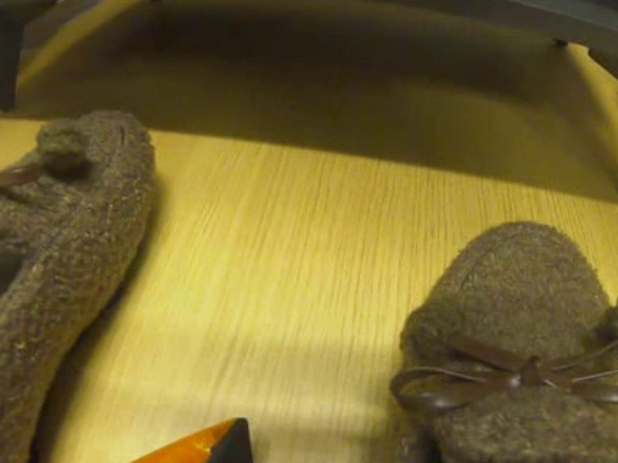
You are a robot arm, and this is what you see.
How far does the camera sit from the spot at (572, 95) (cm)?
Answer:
Roughly 33.4 centimeters
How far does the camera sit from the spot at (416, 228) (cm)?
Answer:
Roughly 22.5 centimeters
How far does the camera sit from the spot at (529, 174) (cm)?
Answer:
Roughly 25.8 centimeters
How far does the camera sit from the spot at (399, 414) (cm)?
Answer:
Roughly 16.1 centimeters
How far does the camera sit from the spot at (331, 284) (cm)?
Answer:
Roughly 20.1 centimeters
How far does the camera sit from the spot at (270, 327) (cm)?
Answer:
Roughly 18.6 centimeters
